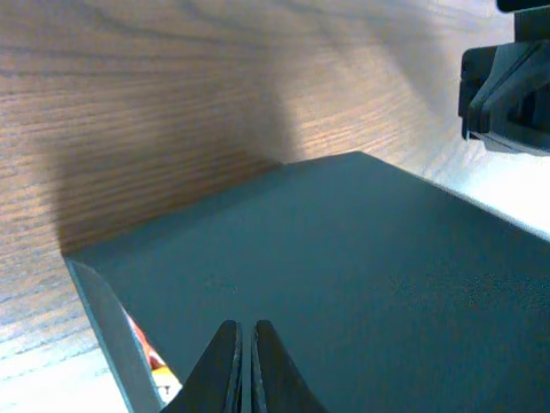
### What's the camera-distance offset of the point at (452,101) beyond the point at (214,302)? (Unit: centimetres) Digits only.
40.5

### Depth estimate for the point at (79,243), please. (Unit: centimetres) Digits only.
22.9

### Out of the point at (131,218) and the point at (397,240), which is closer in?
point at (397,240)

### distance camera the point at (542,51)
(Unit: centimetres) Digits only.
21.0

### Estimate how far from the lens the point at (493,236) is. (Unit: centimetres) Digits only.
20.3

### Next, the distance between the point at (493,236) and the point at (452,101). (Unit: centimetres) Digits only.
42.3

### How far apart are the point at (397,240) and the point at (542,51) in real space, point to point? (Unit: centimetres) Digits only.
13.0

